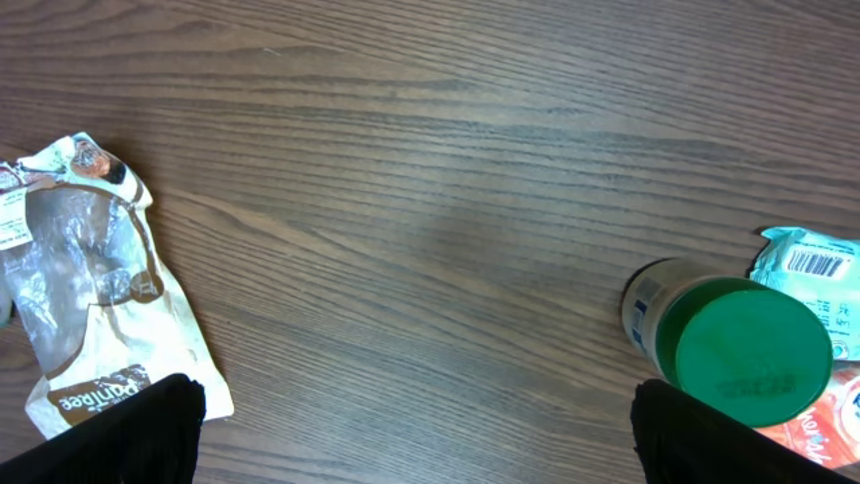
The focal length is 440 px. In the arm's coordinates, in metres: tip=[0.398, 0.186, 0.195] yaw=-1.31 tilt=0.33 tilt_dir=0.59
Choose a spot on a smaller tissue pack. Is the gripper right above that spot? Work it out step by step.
Smaller tissue pack: pixel (808, 266)
Where the gripper would land: (460, 259)
Gap right in the image: about 0.198 m
Gap up in the image: about 0.004 m
Image right, in the arm's axes = (cos(yaw), sin(yaw)) = (cos(-1.31), sin(-1.31)) = (0.258, -0.966)
Image up, in the arm's axes = (-sin(yaw), cos(yaw)) = (0.966, 0.258)
Move = gap right * image right + gap up * image up = 0.198 * (0.258, -0.966) + 0.004 * (0.966, 0.258) = (0.055, -0.190) m
Target = tip + move = (0.398, 0.186) + (0.055, -0.190) = (0.453, -0.004) m
Length of the move = sqrt(0.055^2 + (-0.190)^2) = 0.198 m
Lined up (within 0.02 m)? 0.198 >= 0.02, so no
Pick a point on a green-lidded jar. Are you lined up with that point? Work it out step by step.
Green-lidded jar: pixel (733, 340)
Where the gripper would land: (460, 259)
Gap right in the image: about 0.126 m
Gap up in the image: about -0.020 m
Image right, in the arm's axes = (cos(yaw), sin(yaw)) = (cos(-1.31), sin(-1.31)) = (0.258, -0.966)
Image up, in the arm's axes = (-sin(yaw), cos(yaw)) = (0.966, 0.258)
Move = gap right * image right + gap up * image up = 0.126 * (0.258, -0.966) + (-0.020) * (0.966, 0.258) = (0.013, -0.127) m
Target = tip + move = (0.398, 0.186) + (0.013, -0.127) = (0.411, 0.059) m
Length of the move = sqrt(0.013^2 + (-0.127)^2) = 0.128 m
Lined up (within 0.02 m)? 0.128 >= 0.02, so no
